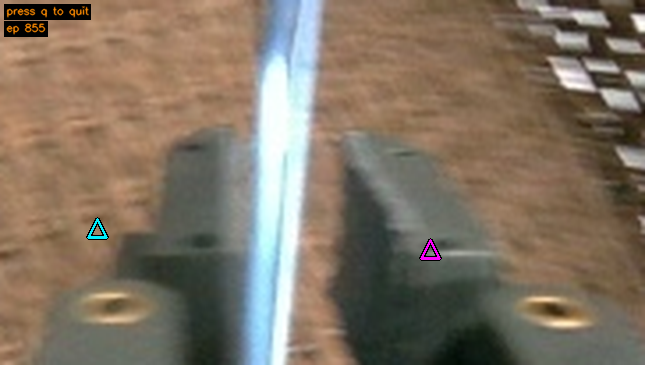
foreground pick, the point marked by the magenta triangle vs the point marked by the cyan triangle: the point marked by the magenta triangle
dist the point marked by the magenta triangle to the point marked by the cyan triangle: 12.5 cm
